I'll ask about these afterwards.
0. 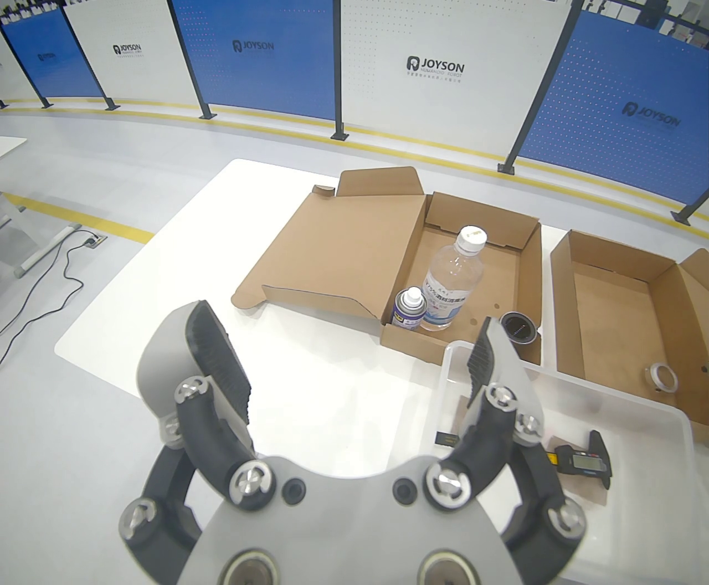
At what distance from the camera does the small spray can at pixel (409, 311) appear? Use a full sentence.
Looking through the camera, the small spray can at pixel (409, 311) is about 343 mm away.

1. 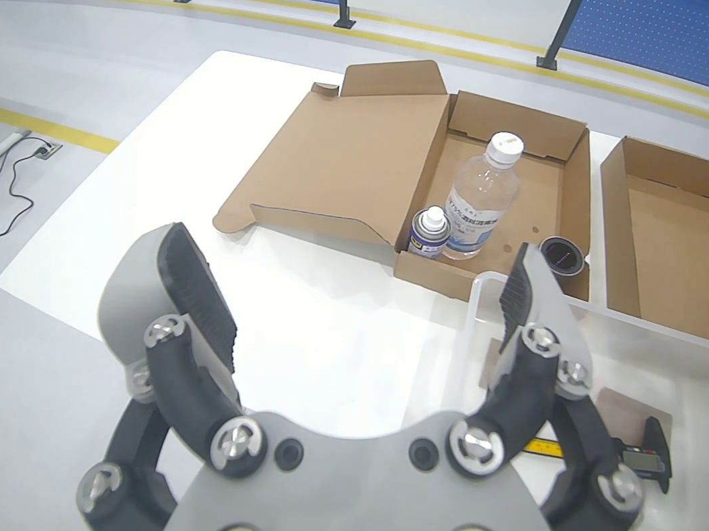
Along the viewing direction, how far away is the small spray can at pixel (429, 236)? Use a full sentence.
The z-distance from the camera to the small spray can at pixel (429, 236) is 343 mm.

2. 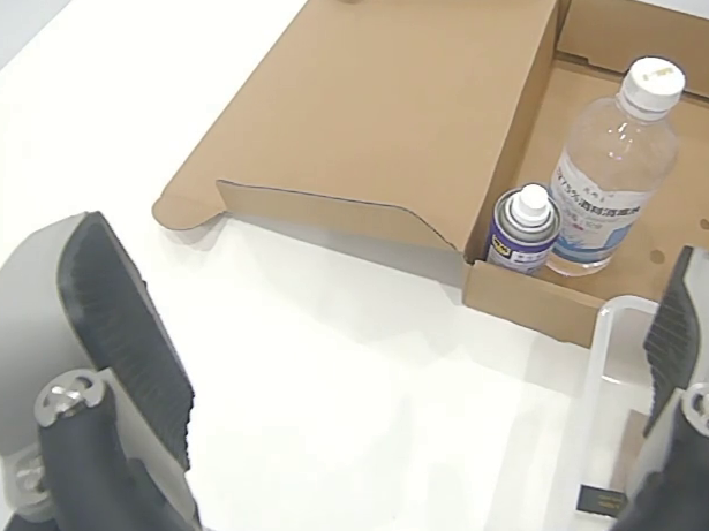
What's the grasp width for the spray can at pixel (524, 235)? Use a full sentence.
A grasp on the spray can at pixel (524, 235) requires a jaw opening of about 41 mm.

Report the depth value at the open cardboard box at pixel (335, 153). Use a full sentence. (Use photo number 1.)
The open cardboard box at pixel (335, 153) is at a depth of 496 mm.

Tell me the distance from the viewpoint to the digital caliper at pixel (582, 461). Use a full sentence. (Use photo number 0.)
The estimated depth of the digital caliper at pixel (582, 461) from the camera is 314 mm.

